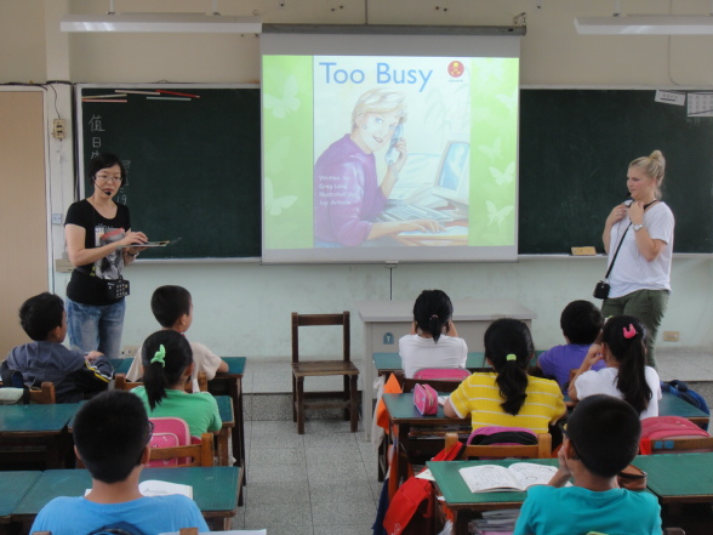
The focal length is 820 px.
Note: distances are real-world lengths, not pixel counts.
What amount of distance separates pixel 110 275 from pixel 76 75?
2337 millimetres

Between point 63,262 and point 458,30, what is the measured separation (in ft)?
10.5

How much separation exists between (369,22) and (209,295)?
2267 millimetres

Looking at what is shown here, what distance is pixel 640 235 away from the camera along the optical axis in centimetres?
409

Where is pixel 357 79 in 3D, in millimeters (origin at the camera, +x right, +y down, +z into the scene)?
(4, -1307, 5716)

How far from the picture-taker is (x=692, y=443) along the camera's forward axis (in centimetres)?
253

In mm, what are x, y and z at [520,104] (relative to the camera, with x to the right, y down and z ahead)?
(1181, -1168, 5910)

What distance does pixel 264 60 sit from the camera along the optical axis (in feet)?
18.5

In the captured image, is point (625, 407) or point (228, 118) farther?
point (228, 118)

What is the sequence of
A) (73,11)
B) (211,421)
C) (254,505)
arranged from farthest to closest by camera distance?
1. (73,11)
2. (254,505)
3. (211,421)

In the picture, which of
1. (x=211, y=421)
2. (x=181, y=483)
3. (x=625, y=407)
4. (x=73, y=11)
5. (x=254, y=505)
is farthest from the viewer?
(x=73, y=11)

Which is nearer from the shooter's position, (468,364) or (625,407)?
(625,407)

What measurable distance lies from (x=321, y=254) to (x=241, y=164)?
851mm

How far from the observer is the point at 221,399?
3159 mm

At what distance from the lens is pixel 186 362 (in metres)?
2.69

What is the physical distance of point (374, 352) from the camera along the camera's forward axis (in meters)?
4.59

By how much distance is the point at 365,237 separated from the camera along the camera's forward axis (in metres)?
5.88

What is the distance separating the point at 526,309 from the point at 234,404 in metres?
1.91

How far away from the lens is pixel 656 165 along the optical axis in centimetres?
411

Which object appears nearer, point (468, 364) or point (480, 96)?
point (468, 364)

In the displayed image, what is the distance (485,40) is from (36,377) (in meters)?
3.91

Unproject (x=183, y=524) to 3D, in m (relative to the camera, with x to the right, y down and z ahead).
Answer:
(-0.38, 0.57, 1.80)

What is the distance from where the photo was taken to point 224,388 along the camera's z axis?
3.72m
